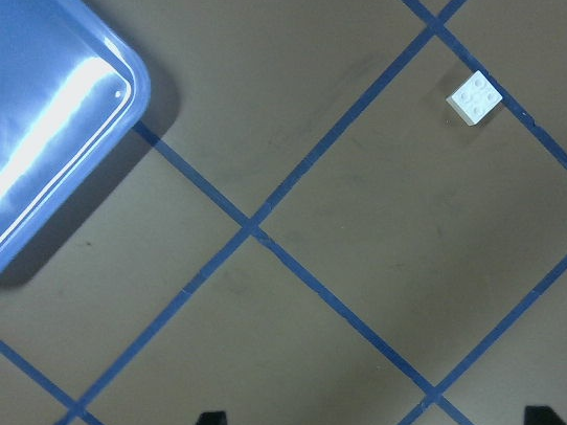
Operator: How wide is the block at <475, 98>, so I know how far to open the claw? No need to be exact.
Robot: ~35 millimetres
